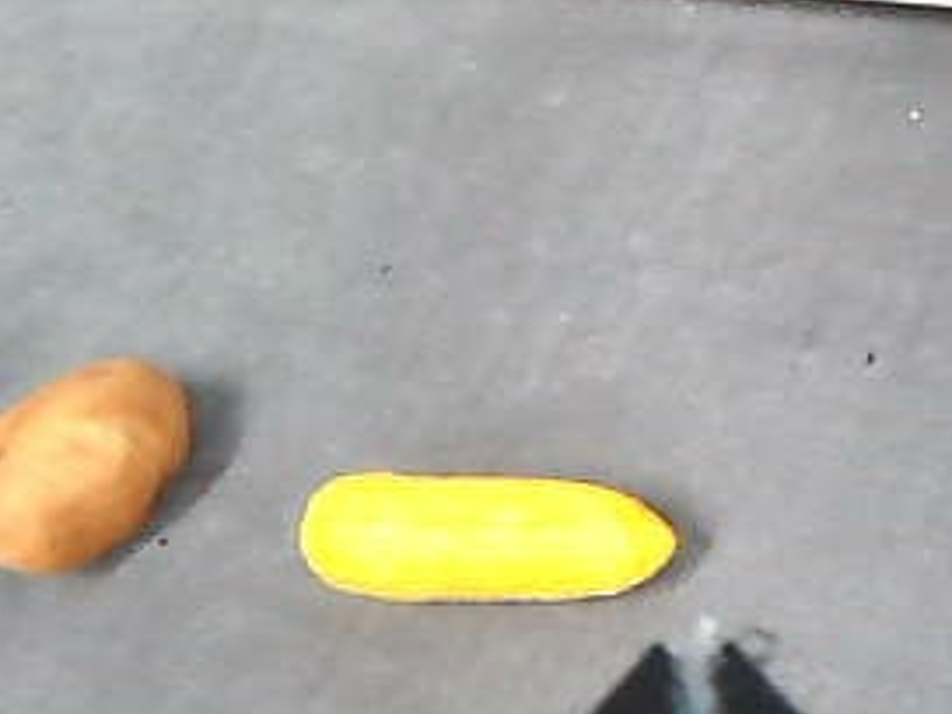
### Tell me the move, in the camera's own directions (left/right, up/down, forward/back), that brings the yellow corn cob seen at 379,537 to where the rounded orange-brown vegetable seen at 61,484 is.
4.9 inches left / 0.6 inches up / 1.6 inches forward

### I'm curious, is the yellow corn cob narrower than 4 inches? True or false?
true

